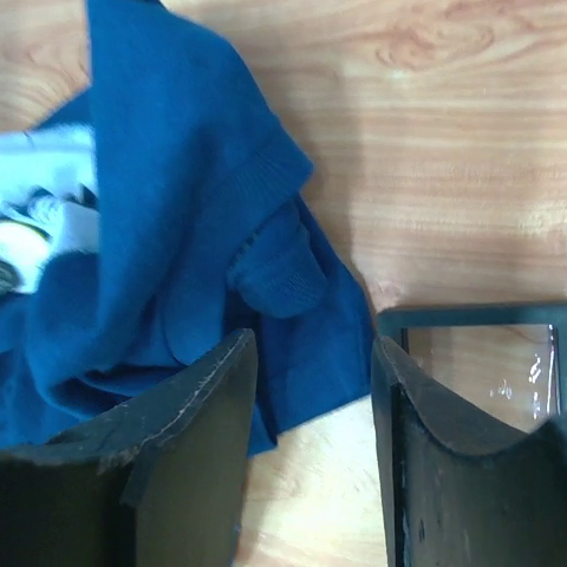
side offset from the jaws to the navy garment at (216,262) - left 3.6 cm
tool tip to the navy garment along axis - 4.2 cm
